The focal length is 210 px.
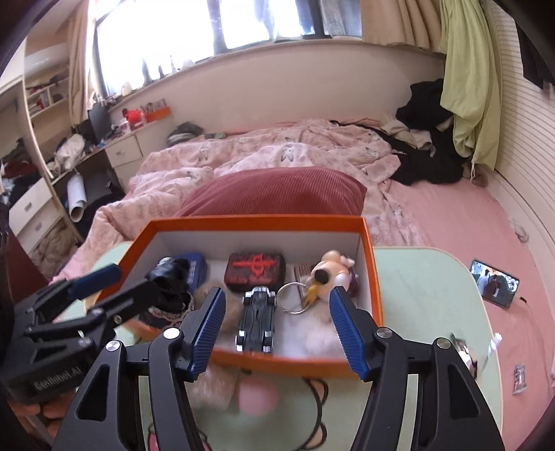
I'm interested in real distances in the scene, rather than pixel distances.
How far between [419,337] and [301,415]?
0.409 feet

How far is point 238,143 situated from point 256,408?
0.98 meters

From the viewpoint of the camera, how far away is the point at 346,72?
90.4 cm

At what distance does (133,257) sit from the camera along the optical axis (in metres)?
0.20

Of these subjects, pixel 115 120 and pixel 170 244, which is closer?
pixel 170 244

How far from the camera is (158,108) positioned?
1.17 meters

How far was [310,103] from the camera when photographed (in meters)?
1.09

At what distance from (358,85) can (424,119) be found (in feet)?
1.38

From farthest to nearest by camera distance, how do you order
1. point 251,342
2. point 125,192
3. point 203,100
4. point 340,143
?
point 125,192 > point 203,100 > point 340,143 > point 251,342

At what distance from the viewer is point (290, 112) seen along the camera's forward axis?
3.763ft

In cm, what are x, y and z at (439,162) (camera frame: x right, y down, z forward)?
(70.6, -32.0, 69.3)

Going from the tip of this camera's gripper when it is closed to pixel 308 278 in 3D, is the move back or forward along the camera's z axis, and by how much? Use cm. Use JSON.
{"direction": "forward", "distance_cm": 5.6}

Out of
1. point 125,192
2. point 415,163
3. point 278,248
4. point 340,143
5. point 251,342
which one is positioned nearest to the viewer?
point 251,342

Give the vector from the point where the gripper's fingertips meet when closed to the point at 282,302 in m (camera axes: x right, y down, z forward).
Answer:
(0.004, 0.024, 0.059)

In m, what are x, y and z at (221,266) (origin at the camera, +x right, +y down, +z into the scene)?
(-0.065, 0.035, 0.241)

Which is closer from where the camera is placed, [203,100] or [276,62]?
[276,62]

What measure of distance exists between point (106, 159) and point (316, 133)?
1572 millimetres

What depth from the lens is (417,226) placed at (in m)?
0.49

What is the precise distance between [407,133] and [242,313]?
1.17 meters

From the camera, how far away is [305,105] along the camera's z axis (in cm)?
109.8

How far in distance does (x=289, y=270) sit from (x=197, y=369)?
155 mm

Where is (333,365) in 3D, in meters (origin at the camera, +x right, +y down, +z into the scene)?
(0.031, 0.072, 0.101)

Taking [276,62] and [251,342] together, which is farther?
[276,62]

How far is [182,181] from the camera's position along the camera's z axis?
1.999 feet

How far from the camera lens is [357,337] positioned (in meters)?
0.07

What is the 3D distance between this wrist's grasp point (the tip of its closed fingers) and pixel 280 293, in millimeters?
65

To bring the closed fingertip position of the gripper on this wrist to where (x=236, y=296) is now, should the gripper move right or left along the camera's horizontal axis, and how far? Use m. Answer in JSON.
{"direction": "left", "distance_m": 0.038}
